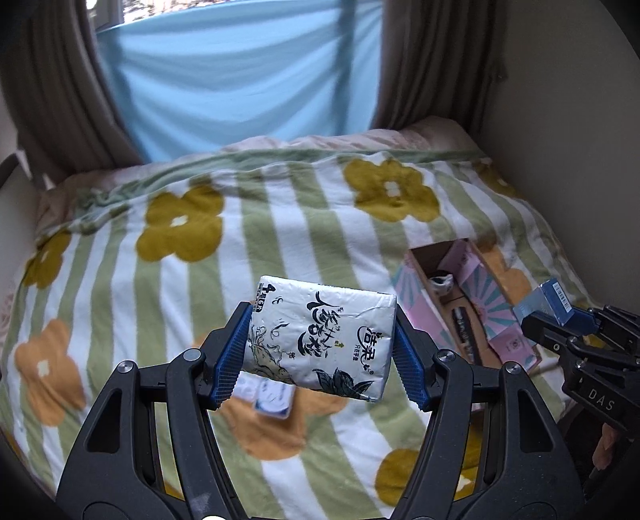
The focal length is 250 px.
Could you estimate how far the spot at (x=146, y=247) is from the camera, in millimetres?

around 481 millimetres

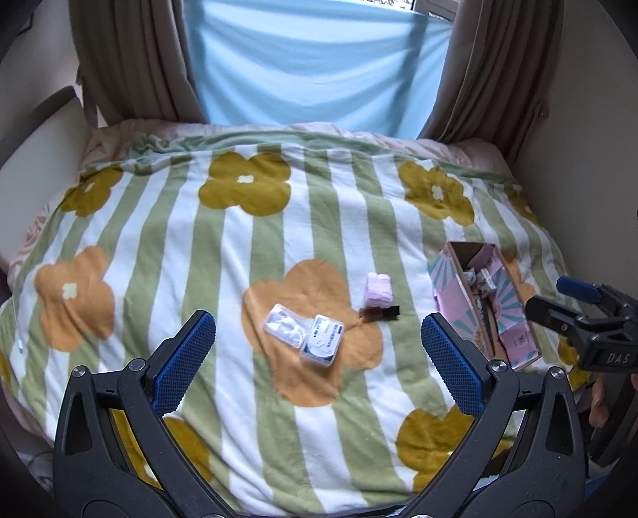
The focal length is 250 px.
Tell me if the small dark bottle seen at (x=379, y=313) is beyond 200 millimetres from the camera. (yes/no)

yes

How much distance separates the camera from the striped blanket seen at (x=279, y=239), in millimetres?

around 548 millimetres

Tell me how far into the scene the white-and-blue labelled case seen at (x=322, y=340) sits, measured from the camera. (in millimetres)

around 432 millimetres

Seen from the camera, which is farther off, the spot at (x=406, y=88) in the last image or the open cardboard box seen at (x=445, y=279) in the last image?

the spot at (x=406, y=88) in the last image

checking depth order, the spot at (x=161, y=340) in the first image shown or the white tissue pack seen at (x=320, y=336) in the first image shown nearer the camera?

the white tissue pack seen at (x=320, y=336) in the first image shown

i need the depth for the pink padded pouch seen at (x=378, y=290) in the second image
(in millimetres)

around 490 millimetres

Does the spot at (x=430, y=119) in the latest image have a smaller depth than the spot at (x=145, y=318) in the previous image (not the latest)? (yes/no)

no

